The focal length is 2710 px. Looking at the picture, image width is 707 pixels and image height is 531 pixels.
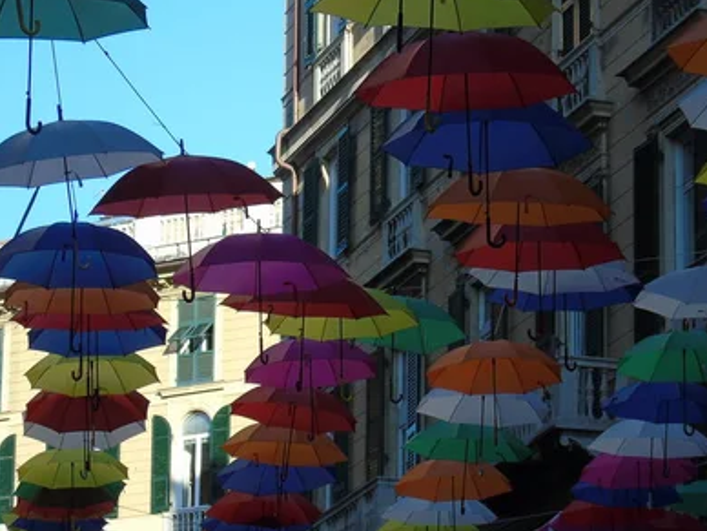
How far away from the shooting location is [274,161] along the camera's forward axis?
139ft

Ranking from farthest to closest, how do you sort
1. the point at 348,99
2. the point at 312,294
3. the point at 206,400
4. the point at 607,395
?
the point at 206,400 → the point at 348,99 → the point at 607,395 → the point at 312,294

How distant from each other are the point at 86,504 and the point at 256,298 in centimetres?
679

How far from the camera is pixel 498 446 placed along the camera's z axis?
23910 mm

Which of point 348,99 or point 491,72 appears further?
point 348,99

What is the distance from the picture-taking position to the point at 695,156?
2711 cm

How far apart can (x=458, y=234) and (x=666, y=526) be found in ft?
33.2

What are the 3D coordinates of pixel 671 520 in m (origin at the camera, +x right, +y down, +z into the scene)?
(2.80, 2.24, 23.81)

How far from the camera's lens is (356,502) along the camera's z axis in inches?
1387

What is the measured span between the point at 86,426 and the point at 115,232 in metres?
3.36

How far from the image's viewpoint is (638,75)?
28.5 m

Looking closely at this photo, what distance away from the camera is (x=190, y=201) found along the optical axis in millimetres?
18329

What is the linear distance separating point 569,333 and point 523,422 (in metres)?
8.33

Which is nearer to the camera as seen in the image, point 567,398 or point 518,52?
point 518,52

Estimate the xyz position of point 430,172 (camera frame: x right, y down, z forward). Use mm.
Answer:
(986, -1183, 34579)

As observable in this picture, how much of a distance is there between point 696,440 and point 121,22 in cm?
728

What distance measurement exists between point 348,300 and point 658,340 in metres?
3.23

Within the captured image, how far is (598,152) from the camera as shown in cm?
2994

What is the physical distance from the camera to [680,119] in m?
27.5

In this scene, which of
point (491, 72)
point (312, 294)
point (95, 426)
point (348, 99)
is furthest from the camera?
point (348, 99)

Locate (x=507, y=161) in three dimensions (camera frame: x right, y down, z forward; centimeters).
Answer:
(94, -63, 1650)

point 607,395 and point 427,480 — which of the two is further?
point 607,395

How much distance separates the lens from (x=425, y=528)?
2583 cm
